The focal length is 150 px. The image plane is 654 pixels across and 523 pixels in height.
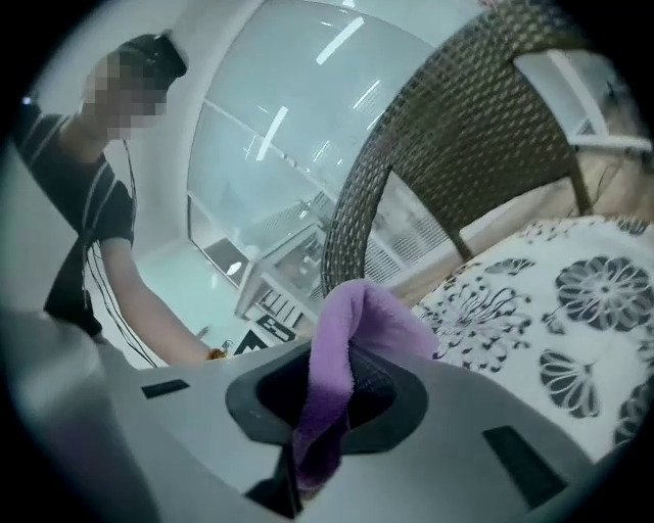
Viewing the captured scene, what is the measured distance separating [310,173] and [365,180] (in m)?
0.869

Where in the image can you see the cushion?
(552,296)

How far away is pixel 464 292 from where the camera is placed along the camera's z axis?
178mm

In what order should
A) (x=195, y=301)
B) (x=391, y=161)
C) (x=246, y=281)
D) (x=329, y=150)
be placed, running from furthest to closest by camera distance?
(x=195, y=301) > (x=329, y=150) > (x=246, y=281) > (x=391, y=161)

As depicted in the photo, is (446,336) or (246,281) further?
(246,281)

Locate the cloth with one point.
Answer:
[352,318]

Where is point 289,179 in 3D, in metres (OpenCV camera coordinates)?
(-0.294, -0.637, 1.056)

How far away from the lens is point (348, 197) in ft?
0.990

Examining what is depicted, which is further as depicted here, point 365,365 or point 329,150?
point 329,150

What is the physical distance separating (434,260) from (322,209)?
85.2cm

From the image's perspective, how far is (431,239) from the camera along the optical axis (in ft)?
2.969

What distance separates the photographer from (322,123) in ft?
2.530

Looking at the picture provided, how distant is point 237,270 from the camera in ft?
6.548

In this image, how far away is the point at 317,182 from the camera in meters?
1.003

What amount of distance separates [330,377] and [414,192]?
0.298m

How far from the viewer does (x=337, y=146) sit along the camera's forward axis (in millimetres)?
829

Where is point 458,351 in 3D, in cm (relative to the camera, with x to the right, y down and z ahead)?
(14.4, 9.8, 12.8)

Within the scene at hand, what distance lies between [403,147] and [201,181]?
2101mm

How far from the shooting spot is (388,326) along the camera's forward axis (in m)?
0.114
